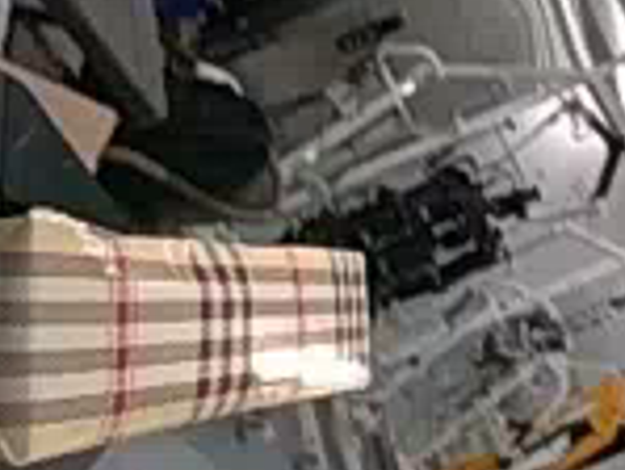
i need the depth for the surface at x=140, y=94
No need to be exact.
around 1.64 meters
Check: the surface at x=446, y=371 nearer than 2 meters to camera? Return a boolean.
false
